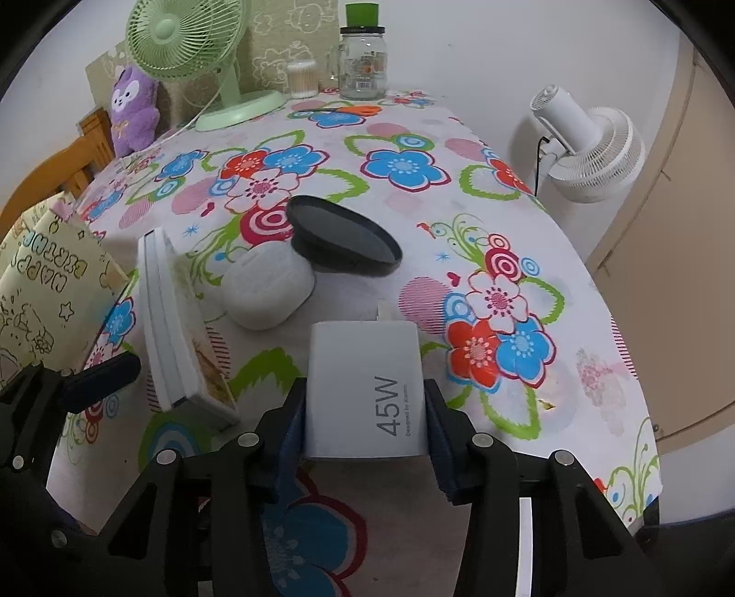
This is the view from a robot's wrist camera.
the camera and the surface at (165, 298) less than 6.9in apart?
Yes.
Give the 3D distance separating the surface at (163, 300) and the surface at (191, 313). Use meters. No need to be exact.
0.02m.
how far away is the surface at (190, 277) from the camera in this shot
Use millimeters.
167mm.
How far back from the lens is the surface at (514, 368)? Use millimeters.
135mm.
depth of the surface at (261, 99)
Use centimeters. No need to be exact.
36cm.
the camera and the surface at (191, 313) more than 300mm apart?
No.
